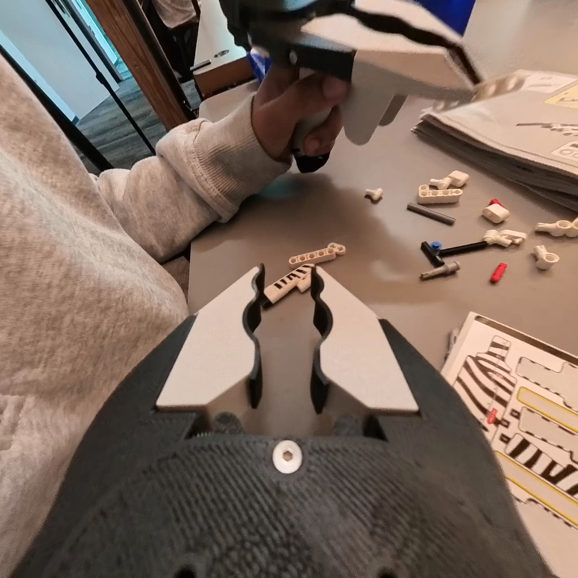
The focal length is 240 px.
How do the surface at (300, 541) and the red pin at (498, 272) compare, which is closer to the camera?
surface at (300, 541)
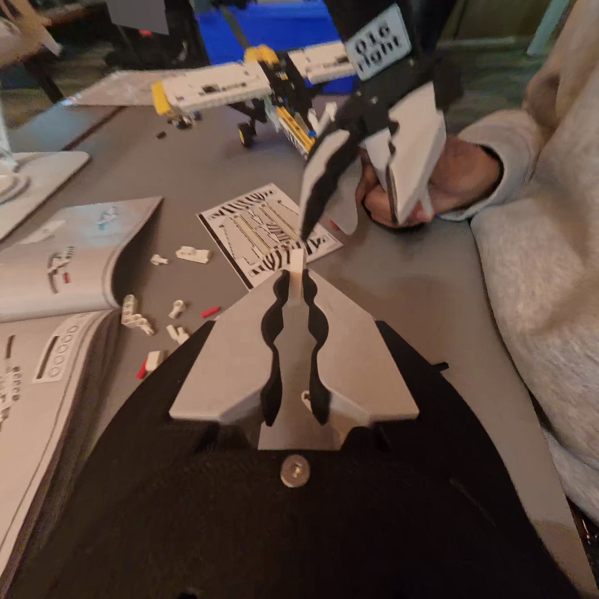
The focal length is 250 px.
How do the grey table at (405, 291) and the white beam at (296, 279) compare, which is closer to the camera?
white beam
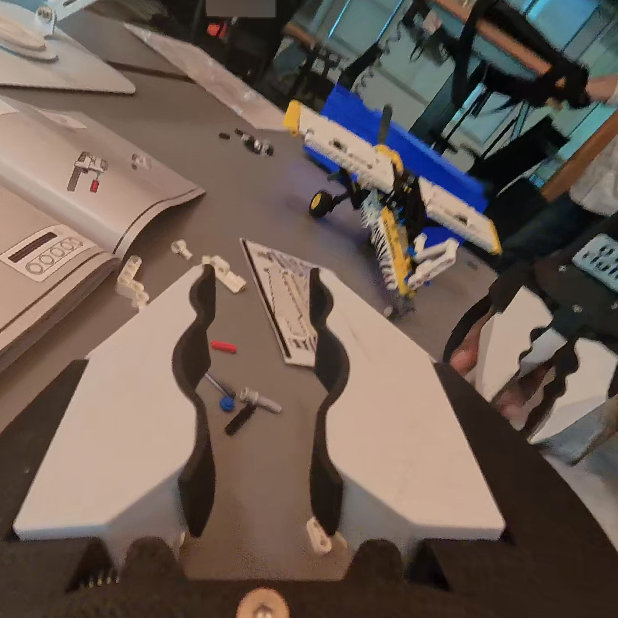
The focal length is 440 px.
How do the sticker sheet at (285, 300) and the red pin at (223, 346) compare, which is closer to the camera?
red pin
